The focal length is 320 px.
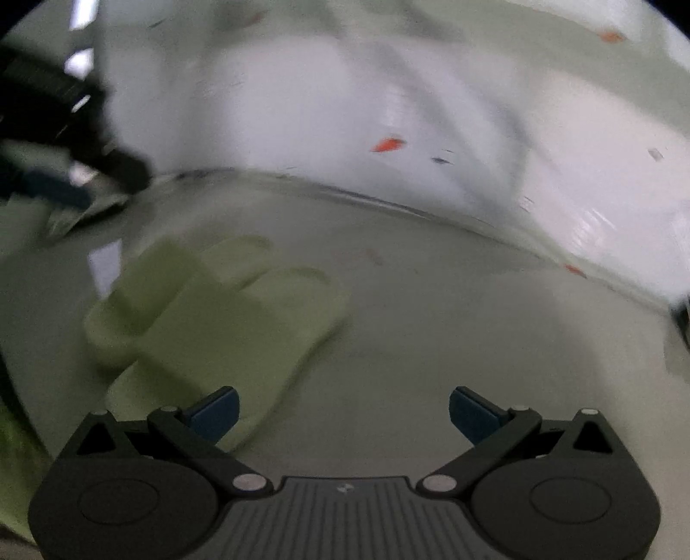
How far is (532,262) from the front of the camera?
0.459 meters

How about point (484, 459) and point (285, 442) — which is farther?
point (285, 442)

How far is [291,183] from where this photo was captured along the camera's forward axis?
0.658 metres

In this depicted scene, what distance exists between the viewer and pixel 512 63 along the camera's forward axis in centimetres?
39.1

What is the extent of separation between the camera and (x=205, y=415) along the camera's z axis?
95 millimetres

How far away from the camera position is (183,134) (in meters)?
0.691

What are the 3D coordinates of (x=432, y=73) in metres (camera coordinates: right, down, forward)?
(0.152, -0.438, 0.463)

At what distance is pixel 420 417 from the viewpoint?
0.219 meters

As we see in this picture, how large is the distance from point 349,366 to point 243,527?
0.211 metres

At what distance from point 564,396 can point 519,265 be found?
0.257 metres

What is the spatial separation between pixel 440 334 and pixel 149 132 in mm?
875

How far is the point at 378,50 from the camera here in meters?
0.475

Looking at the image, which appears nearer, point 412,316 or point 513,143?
point 412,316

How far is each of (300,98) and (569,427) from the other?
0.744m

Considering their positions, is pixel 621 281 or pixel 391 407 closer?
pixel 391 407

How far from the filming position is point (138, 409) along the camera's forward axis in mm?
184

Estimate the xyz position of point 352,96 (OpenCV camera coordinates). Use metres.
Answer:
(0.005, -0.434, 0.551)

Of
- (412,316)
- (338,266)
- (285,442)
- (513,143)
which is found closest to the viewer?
(285,442)

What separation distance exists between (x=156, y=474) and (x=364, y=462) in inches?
6.20

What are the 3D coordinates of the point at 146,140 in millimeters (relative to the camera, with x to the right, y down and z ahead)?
(-552, -461, 656)

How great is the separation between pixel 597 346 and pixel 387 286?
0.268 metres

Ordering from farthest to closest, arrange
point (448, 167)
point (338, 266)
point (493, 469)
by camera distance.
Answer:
1. point (448, 167)
2. point (338, 266)
3. point (493, 469)

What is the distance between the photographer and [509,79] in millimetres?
411
